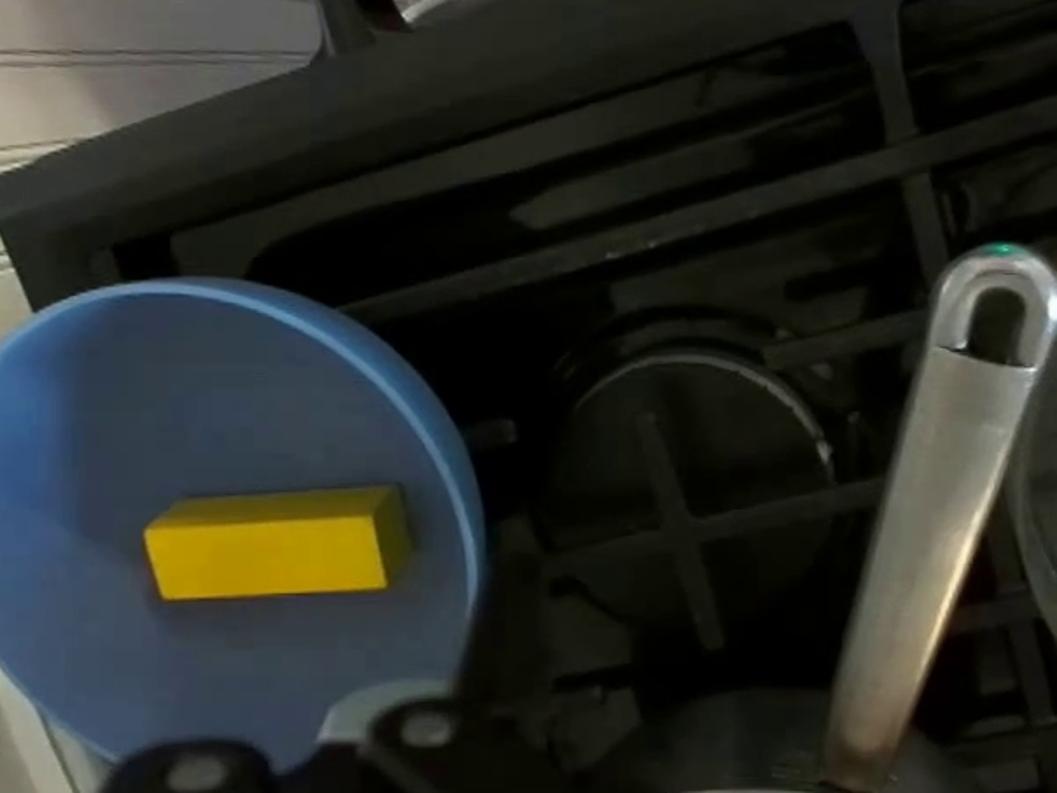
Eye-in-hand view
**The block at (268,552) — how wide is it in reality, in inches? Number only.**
1.3

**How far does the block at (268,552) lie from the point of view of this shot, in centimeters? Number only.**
42.4

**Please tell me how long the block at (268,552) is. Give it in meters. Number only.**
0.088

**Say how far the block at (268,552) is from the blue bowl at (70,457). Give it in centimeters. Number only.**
7.4

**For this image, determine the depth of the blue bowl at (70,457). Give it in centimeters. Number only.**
42.9

